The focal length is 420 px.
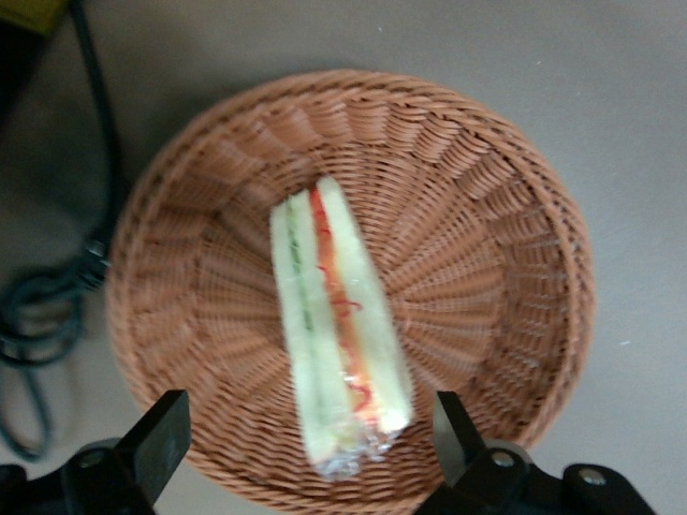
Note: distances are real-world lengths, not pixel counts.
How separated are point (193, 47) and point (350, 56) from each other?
0.325 feet

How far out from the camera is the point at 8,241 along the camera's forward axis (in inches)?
11.62

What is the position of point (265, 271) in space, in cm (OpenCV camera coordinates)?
(-5.6, 0.6, 29.0)

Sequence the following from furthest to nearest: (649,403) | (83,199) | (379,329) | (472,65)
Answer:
(649,403)
(83,199)
(472,65)
(379,329)

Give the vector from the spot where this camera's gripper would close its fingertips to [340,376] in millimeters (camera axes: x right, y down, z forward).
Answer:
(9, 1, 32)

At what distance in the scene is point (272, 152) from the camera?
0.845 ft

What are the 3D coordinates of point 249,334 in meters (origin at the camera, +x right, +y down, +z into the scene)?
(-0.070, 0.051, 0.300)

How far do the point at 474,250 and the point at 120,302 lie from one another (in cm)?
22.6

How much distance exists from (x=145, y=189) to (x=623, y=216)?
310mm

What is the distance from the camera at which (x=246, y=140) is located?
0.780ft

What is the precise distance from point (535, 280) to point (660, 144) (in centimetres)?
12.6

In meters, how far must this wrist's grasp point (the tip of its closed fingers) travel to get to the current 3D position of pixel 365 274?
0.078

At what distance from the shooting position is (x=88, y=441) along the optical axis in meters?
0.341

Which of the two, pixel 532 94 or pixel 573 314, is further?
pixel 532 94

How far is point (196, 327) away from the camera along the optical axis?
298mm

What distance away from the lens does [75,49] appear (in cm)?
26.1

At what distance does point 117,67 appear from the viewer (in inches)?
10.39

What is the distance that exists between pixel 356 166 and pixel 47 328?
258 mm

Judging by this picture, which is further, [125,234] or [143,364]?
[143,364]

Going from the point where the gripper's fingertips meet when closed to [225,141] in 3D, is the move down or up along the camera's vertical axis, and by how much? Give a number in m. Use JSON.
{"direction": "up", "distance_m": 0.120}

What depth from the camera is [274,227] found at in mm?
254

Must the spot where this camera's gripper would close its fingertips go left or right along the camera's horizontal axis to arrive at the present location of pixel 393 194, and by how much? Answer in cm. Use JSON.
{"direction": "right", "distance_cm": 4.3}

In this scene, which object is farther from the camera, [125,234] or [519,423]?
[519,423]

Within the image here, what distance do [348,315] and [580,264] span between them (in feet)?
0.463

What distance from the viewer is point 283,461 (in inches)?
12.04

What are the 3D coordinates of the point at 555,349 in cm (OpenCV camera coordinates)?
(13.1, 5.4, 26.0)

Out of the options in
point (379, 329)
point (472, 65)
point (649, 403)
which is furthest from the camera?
point (649, 403)
